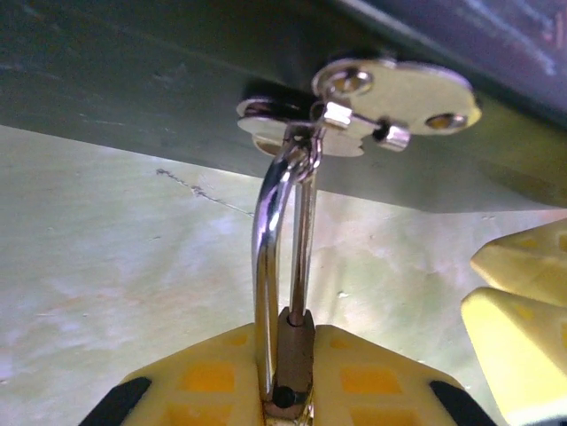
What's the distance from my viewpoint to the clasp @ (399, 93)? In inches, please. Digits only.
2.1
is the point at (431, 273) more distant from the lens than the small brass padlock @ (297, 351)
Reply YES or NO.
YES
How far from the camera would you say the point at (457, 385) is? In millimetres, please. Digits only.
61
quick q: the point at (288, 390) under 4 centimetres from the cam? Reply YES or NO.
NO
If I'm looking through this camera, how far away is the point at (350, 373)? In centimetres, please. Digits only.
6.7
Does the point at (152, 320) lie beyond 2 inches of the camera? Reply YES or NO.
YES
